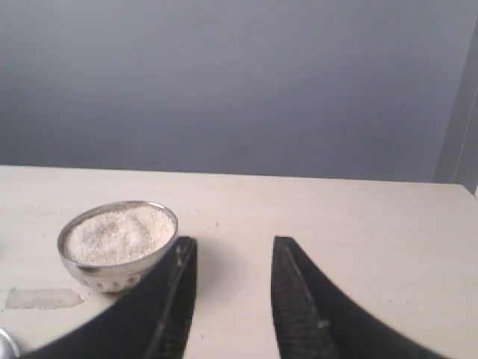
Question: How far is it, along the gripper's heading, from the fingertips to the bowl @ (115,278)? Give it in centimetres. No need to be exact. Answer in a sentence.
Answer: Moving straight along its axis, the tool tip reaches the level of the bowl @ (115,278) after 23 cm.

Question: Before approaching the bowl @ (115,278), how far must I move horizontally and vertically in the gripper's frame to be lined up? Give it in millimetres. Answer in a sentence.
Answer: To line the gripper up with the bowl @ (115,278) in its own frame, it should move 128 mm to the left and 182 mm down.

